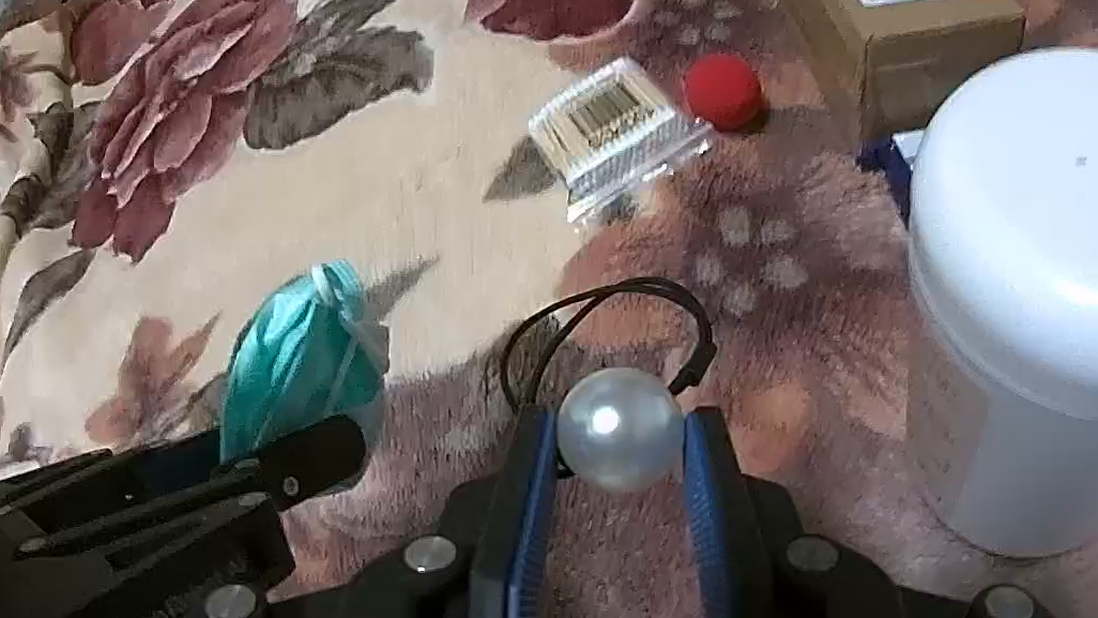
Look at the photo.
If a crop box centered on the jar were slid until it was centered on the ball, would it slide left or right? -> left
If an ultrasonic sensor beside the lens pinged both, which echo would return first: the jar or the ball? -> the jar
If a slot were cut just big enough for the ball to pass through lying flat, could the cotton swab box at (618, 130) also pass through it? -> no
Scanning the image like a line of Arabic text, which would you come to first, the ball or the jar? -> the jar
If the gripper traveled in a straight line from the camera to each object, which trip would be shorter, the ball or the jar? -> the jar
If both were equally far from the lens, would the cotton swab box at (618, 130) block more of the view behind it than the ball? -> yes
